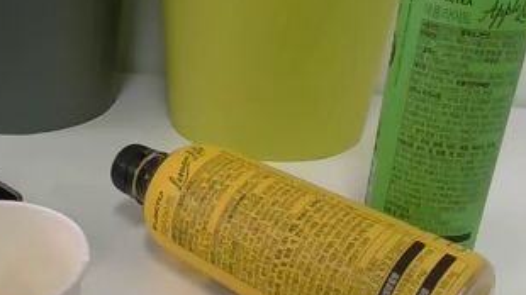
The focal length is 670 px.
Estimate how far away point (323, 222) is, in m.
0.286
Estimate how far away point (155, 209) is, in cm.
33.8
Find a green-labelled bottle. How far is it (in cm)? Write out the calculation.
Position in the image: (465, 16)
Endpoints: (395, 25), (523, 59)
Size in pixels = √((523 - 395)² + (59 - 25)²) = 132 px
Actual size ≈ 6.1 cm
Depth = focal length · actual size / size in pixels = 670 · 6.1 / 132 = 31.0 cm
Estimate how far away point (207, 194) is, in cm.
31.9
